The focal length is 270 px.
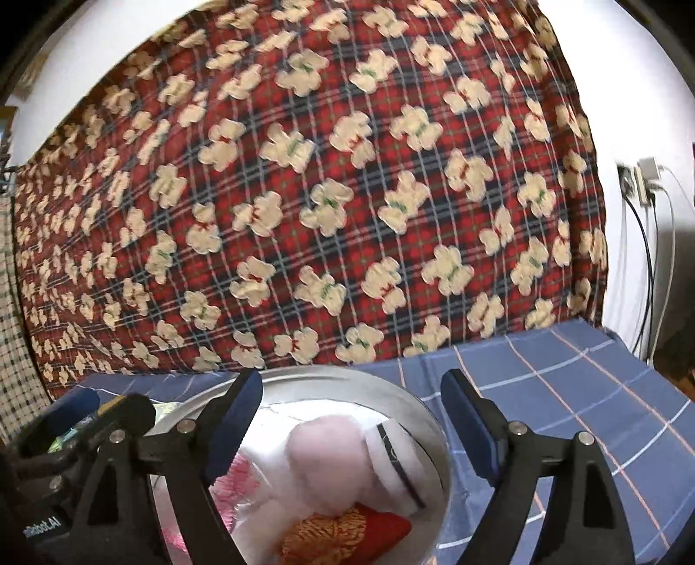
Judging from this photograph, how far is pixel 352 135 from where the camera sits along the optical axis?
1.017ft

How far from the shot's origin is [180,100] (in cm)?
28.9

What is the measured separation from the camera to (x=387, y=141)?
12.51 inches

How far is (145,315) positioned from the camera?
0.381m

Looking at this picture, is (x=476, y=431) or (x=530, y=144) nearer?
(x=476, y=431)

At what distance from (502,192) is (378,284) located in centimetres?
23.2

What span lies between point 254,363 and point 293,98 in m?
0.418

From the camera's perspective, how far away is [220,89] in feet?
0.905

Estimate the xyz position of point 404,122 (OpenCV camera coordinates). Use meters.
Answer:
(0.075, -0.248, 0.309)

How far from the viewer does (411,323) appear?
1.289 ft

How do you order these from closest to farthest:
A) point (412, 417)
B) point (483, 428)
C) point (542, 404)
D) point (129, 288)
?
point (483, 428), point (412, 417), point (542, 404), point (129, 288)

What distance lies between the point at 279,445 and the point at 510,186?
1.486 feet

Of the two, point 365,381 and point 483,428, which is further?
point 365,381

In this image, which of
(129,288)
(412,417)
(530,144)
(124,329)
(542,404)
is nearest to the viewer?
(412,417)

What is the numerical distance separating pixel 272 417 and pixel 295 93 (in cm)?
42.5

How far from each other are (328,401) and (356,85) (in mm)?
421

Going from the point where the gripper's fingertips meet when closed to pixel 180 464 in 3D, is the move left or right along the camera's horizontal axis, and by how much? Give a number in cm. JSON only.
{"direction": "left", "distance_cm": 4.8}

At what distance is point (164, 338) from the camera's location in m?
0.397

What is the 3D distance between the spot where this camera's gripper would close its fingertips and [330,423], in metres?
0.158

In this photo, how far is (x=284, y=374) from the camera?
0.289 metres

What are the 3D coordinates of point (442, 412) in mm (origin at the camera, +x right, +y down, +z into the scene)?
(102, 125, 265)

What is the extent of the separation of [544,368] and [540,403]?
0.075 metres

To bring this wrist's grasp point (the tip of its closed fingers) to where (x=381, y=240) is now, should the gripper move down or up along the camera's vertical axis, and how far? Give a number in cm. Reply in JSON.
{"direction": "up", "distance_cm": 11.8}

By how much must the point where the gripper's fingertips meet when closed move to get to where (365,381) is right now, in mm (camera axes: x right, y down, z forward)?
(13, 45, 125)

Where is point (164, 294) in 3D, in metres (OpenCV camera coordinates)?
(-0.311, -0.008, 0.369)

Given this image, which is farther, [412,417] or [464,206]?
[464,206]

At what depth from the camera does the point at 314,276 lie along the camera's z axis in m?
0.373
